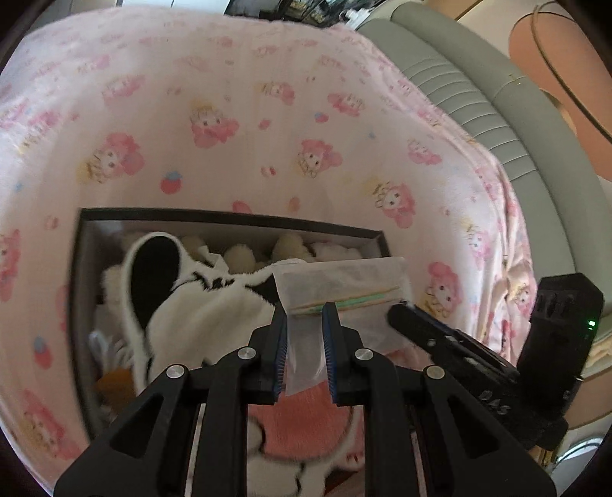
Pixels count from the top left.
Give the pixel coordinates of a pink cartoon-print sheet. Format: JSON
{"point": [267, 114]}
Less than 4cm from the camera: is that where the point at (328, 339) is? Format: JSON
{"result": false}
Guess how far the point at (164, 333) is from the lens. In centimeters, please. Format: JSON
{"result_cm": 10.9}
Give the pixel coordinates of the black-and-white plush. Format: JSON
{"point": [198, 302]}
